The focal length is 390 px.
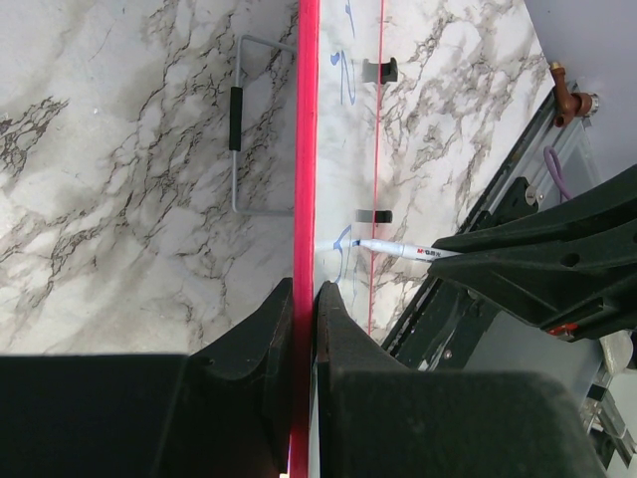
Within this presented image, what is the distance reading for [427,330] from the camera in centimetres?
49.6

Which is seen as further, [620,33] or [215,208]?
[620,33]

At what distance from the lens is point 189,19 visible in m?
0.31

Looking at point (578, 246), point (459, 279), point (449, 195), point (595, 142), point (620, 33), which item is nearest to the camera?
point (578, 246)

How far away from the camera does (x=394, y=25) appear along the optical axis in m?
0.42

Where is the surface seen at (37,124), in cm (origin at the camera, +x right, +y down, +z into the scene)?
(-19.2, -8.0, 26.1)

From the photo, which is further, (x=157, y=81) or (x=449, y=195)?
(x=449, y=195)

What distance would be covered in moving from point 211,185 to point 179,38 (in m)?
0.12

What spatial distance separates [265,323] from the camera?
0.337ft

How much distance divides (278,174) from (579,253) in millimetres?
248

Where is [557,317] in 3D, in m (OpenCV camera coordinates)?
(0.144, 0.045, 0.234)

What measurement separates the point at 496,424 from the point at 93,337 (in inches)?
12.66

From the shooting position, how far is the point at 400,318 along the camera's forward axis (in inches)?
18.59

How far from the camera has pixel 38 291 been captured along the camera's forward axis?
0.27 m

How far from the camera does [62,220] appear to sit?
273 mm

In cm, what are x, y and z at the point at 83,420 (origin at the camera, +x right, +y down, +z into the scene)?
(-2.2, 1.6, 3.5)

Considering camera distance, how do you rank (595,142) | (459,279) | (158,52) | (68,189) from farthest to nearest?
(595,142) > (158,52) > (68,189) > (459,279)

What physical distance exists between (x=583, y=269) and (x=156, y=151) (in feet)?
0.97

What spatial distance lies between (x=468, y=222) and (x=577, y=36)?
0.34m

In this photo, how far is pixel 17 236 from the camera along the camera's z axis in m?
0.26

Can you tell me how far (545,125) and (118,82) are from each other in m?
0.60

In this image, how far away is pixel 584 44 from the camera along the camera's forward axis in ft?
1.92

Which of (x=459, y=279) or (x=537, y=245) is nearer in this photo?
(x=537, y=245)
